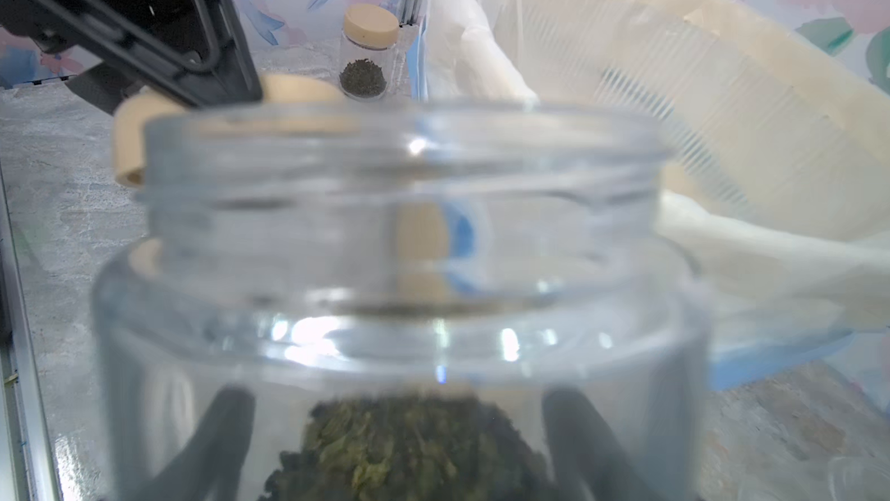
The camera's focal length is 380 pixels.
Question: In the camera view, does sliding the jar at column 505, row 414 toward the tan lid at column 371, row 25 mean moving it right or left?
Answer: left

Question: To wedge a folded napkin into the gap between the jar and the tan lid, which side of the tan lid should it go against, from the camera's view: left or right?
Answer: right

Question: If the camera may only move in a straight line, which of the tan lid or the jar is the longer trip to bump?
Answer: the tan lid

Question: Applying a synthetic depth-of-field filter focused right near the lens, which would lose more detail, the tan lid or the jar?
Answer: the tan lid

